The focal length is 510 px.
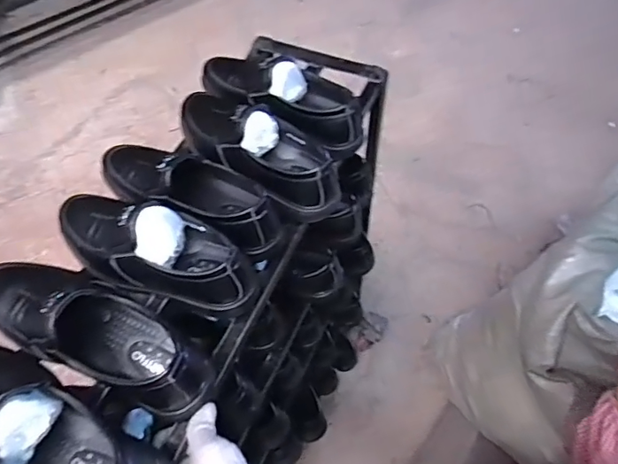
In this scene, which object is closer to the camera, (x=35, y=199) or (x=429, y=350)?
(x=429, y=350)

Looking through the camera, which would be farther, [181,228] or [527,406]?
[527,406]

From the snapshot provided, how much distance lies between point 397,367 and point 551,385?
571 mm

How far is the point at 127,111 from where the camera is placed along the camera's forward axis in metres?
2.406

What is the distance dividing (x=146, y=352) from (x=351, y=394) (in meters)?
1.155

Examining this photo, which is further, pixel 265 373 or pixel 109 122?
pixel 109 122

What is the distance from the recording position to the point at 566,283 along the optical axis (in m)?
1.096

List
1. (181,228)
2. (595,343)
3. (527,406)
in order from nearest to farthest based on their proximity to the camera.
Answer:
(181,228), (595,343), (527,406)

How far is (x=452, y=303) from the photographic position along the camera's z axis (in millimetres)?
2002

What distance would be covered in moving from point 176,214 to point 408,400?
1.205 m

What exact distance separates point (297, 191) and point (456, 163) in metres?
1.620

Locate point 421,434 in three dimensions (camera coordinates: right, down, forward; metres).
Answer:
(0.338, 0.605, 1.522)

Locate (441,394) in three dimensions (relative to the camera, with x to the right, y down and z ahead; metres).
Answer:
(0.403, 0.495, 1.548)

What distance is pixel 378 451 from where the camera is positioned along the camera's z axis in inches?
59.63

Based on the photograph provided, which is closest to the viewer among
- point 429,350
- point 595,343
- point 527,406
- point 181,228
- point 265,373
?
point 181,228

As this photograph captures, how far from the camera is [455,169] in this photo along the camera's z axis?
212.2 centimetres

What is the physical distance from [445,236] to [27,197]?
170.9 cm

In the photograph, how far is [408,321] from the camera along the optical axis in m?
1.802

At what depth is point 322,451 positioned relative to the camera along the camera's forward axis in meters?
1.524

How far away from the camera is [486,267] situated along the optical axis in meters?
1.952

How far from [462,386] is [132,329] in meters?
1.175

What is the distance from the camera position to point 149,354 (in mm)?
538

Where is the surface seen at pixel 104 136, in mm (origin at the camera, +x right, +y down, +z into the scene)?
(-923, -429, 2292)
